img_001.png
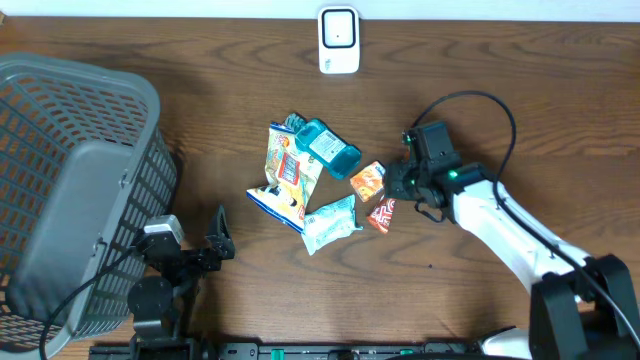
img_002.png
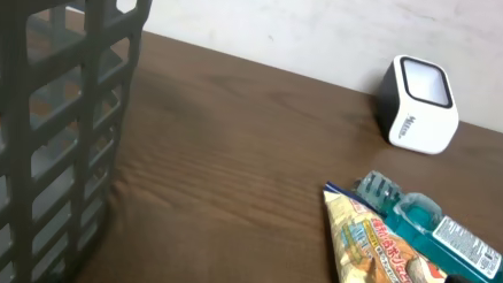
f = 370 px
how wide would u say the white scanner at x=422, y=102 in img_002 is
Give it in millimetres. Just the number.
123
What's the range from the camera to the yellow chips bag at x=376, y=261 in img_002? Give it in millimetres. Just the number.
274
